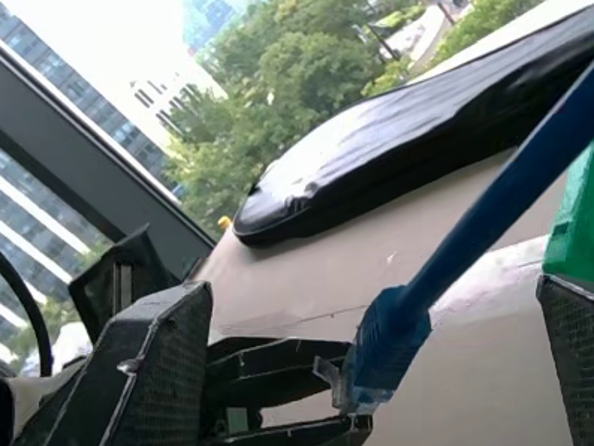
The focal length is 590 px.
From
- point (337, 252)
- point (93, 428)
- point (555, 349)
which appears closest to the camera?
point (93, 428)

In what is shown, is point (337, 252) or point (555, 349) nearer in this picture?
point (555, 349)

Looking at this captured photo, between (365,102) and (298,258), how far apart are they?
0.768 feet

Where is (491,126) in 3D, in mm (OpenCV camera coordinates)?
(156, -77, 469)

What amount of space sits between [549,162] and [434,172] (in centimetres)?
45.3

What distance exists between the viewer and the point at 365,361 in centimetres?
9.9

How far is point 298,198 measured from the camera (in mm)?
635

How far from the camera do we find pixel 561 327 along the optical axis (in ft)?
0.30

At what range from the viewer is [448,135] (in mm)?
495

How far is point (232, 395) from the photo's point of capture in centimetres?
18.0

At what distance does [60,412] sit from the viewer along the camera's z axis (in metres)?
0.07

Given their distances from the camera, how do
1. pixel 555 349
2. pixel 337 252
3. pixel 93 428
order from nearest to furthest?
pixel 93 428
pixel 555 349
pixel 337 252

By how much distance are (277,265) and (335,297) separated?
147mm

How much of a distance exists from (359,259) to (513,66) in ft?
0.64

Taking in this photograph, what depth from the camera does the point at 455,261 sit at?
7.7 cm

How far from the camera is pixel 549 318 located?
9.8cm

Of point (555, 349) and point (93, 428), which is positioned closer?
point (93, 428)

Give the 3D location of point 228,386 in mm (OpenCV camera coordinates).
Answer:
(-21, 50, 179)

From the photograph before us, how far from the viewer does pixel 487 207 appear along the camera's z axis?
0.232 feet

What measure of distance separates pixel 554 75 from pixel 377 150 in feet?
0.57

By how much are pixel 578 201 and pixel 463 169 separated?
0.26 metres

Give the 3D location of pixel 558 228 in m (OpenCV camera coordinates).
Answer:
(0.099, 0.002, 0.219)
